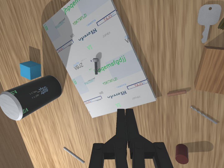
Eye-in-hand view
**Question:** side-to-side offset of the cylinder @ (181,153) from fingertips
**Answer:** 4.8 inches right

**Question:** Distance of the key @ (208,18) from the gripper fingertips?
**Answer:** ~7.8 inches

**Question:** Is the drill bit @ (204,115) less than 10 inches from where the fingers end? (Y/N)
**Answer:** Y

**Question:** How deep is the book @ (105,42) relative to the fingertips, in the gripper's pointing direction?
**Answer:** ~7.4 inches

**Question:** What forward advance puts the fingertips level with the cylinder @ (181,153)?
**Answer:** ~1.7 inches

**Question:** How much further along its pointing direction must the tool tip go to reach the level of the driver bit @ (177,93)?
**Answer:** ~4.3 inches

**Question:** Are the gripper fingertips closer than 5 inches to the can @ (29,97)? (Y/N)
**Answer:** N

